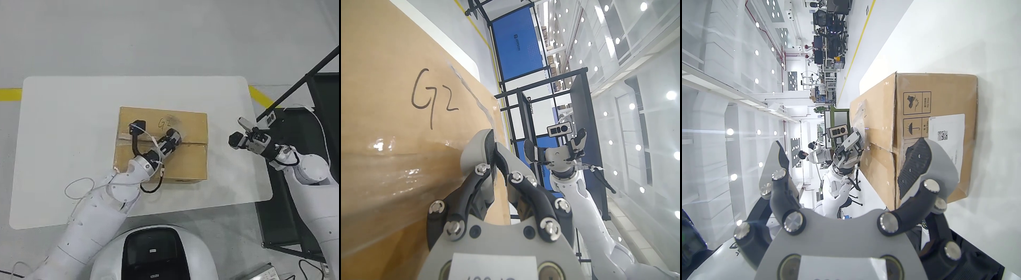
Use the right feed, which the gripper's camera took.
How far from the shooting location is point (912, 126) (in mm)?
198

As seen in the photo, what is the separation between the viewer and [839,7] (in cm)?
345.1

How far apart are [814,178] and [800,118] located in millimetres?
3305

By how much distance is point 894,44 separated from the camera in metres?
0.460

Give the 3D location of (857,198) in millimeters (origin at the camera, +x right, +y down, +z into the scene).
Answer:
(219, 1729, 3463)

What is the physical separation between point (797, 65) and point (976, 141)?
25.197ft

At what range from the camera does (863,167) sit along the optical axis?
386mm

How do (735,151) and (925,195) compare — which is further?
(735,151)

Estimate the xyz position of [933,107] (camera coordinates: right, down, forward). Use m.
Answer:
(0.135, -0.046, 0.198)

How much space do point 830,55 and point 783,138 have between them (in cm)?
505.8

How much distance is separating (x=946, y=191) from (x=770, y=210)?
106mm

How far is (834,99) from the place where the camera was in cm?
597.1

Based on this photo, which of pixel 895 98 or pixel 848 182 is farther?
pixel 848 182

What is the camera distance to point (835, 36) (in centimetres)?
426.0

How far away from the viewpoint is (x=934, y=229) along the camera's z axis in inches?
2.60

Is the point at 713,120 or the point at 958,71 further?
the point at 713,120

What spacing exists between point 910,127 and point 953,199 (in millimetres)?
185

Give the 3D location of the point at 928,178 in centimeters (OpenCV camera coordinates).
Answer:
(4.7, 2.5, 7.3)

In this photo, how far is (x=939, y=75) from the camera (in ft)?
0.626

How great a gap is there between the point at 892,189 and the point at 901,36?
48.6cm

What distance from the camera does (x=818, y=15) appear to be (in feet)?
12.936

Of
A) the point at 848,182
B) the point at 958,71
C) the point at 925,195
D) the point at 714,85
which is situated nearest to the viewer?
the point at 925,195

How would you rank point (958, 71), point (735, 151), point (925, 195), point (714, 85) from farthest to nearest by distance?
point (735, 151) → point (714, 85) → point (958, 71) → point (925, 195)
